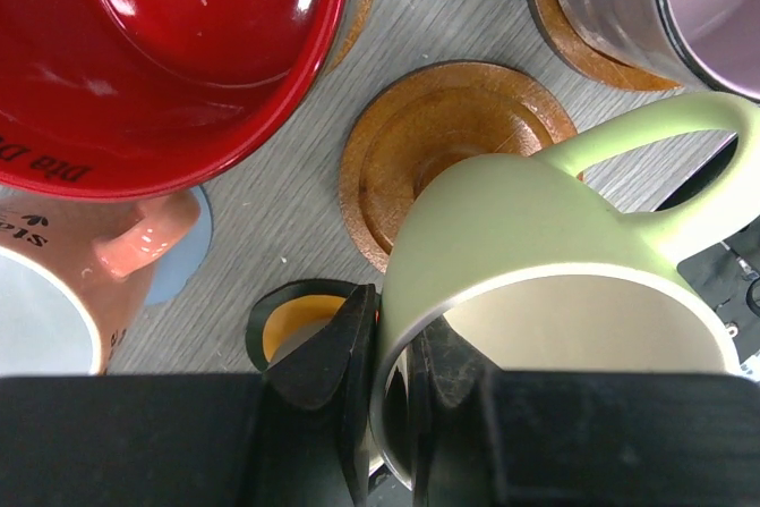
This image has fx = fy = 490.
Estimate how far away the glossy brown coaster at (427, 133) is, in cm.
20.9
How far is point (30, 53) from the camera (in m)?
0.119
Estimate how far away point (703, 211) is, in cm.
10.5
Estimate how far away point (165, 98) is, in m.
0.151
